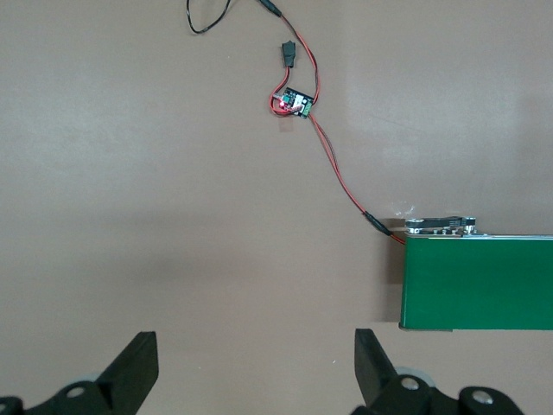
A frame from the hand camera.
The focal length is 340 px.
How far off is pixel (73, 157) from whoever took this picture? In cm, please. 57.1 cm
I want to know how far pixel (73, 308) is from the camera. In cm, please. 60.9 cm
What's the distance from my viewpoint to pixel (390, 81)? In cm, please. 54.4 cm
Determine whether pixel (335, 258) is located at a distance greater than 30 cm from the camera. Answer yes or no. yes
